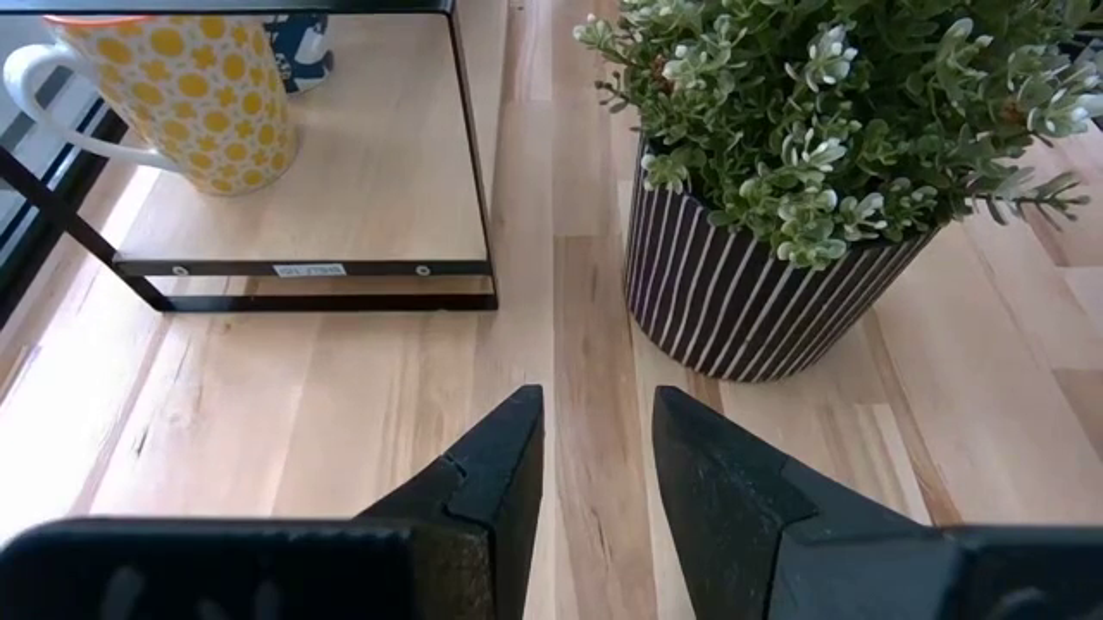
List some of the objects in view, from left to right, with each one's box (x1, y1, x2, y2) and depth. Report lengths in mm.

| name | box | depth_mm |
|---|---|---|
| black metal shelf rack | [0, 0, 498, 312] | 265 |
| yellow floral mug | [3, 16, 296, 195] | 271 |
| potted green plant | [574, 0, 1103, 381] | 168 |

